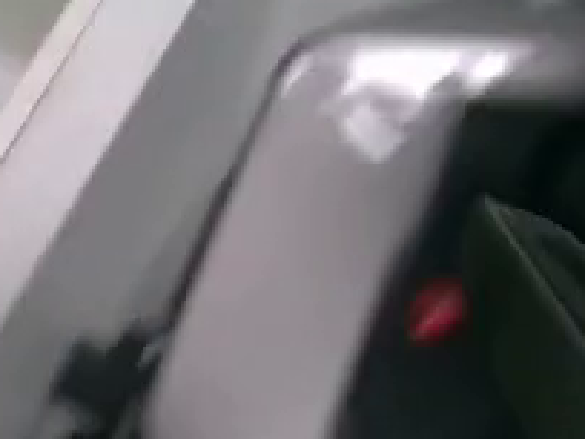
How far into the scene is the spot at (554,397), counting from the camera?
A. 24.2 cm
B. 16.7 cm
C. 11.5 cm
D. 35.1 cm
C
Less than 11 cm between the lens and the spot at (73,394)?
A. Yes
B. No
B
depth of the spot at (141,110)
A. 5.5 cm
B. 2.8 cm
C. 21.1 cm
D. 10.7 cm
C
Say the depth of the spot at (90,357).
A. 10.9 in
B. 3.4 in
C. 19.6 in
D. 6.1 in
A
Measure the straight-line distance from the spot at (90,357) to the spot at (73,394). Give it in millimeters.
12 mm
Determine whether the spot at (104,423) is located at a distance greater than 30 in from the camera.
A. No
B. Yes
A
